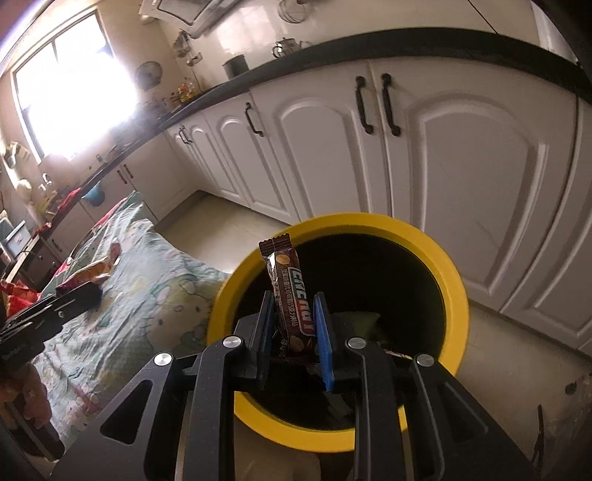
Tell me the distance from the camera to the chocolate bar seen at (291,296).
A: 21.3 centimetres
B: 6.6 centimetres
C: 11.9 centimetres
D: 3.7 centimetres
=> C
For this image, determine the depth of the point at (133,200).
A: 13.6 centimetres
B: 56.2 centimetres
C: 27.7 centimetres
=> B
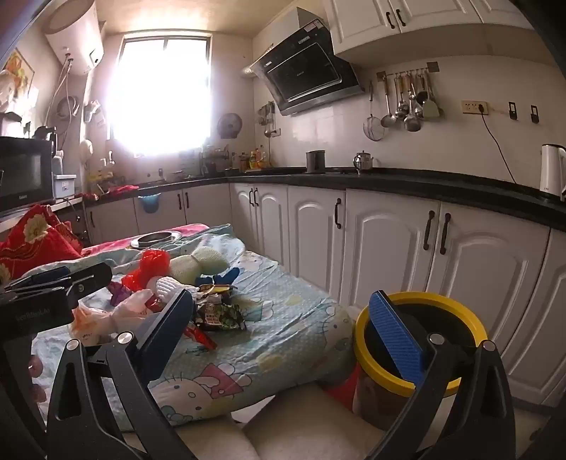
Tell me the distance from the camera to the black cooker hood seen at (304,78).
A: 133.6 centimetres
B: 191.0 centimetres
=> A
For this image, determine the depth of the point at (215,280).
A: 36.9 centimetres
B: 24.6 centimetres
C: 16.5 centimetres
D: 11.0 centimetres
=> A
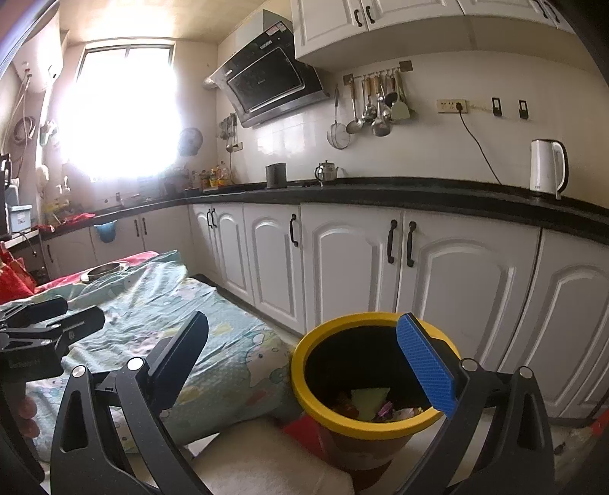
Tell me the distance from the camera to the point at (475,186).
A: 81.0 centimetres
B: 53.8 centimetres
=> A
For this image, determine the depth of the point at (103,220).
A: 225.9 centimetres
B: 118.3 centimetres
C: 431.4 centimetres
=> B
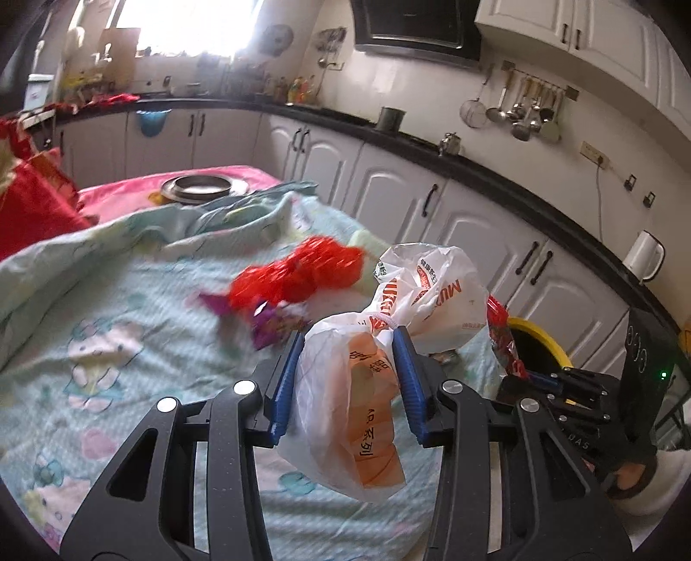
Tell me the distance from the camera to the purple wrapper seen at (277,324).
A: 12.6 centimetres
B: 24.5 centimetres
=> B
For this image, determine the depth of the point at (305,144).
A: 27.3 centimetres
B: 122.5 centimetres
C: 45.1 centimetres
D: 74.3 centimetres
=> B
